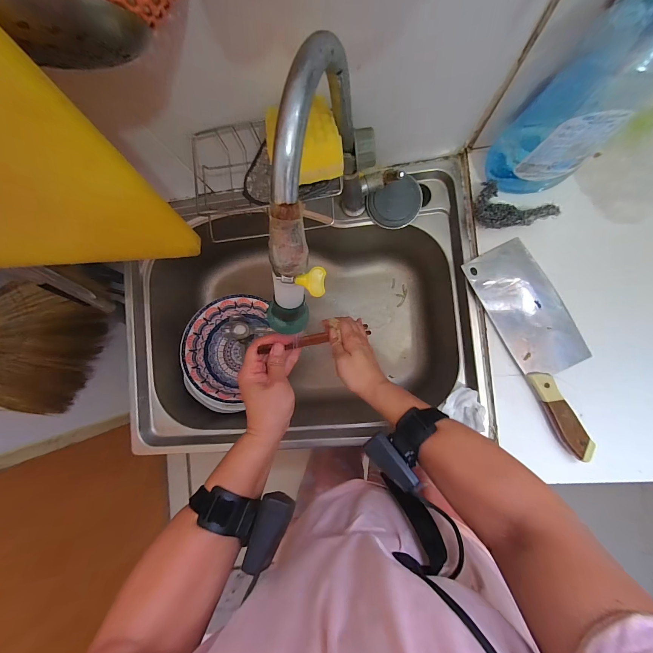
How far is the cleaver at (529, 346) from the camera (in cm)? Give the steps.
Edges: (479, 255), (593, 453)
Physical size ≈ 31.7 cm
Apparent size = √((593 - 479)² + (453 - 255)²) = 228 px
Focal length ≈ 300 px
Depth = focal length × physical size / apparent size = 300 × 31.7 / 228 = 41.7 cm
